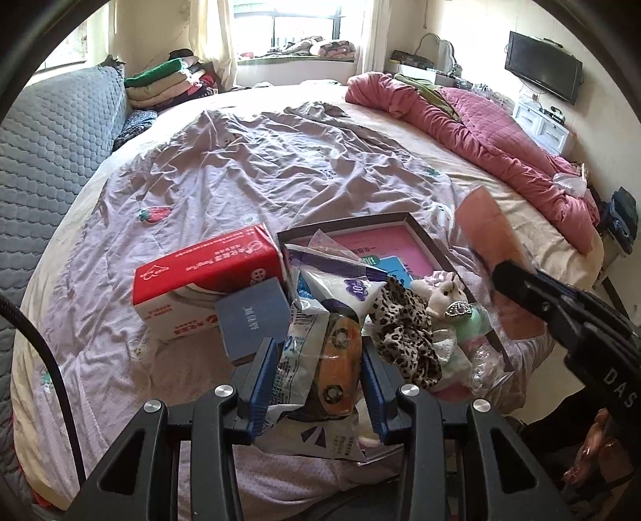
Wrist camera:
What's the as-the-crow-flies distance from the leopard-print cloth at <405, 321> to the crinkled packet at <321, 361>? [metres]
It's about 0.142 m.

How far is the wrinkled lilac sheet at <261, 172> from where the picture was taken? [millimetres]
508 mm or so.

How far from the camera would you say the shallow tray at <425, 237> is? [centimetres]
I'd estimate 36.3 cm.

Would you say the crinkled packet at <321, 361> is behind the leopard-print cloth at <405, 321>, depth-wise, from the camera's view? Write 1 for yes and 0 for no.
0

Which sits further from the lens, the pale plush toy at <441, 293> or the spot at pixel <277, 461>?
Farther: the pale plush toy at <441, 293>

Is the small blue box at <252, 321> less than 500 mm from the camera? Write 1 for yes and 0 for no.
1

